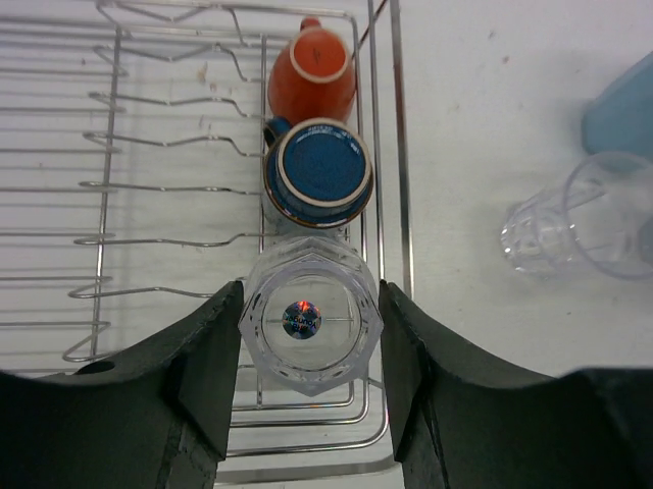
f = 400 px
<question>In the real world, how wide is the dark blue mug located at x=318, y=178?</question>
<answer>0.061 m</answer>
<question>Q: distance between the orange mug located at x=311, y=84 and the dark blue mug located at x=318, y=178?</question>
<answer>0.076 m</answer>
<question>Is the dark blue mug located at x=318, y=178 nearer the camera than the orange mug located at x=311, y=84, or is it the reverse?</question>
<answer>The dark blue mug</answer>
